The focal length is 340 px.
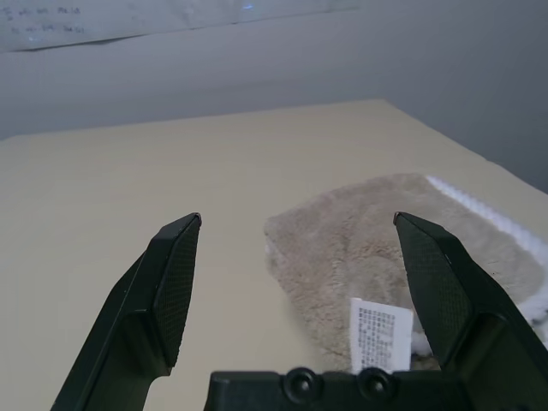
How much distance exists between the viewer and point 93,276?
347 mm

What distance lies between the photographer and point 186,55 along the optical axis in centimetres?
79.6

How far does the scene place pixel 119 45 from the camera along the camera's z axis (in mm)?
778

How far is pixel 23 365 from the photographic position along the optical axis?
0.862 ft

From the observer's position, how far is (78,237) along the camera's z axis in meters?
0.411

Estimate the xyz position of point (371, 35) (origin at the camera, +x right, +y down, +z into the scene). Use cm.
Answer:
(24.3, -40.6, 79.9)

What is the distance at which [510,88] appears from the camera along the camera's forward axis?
867 mm

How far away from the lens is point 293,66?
2.712ft

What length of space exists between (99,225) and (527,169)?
1.120 metres

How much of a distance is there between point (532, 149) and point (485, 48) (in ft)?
1.107

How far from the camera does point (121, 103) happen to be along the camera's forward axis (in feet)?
2.757

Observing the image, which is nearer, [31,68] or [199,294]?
[199,294]

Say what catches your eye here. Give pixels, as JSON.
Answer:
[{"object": "white label", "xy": [379, 333]}]

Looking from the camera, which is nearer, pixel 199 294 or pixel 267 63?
pixel 199 294

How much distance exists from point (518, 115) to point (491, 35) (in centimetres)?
23.7

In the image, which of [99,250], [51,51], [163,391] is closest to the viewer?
[163,391]

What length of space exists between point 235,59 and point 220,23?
8.4 cm

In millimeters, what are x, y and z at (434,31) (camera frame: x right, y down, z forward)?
(395, -417, 798)
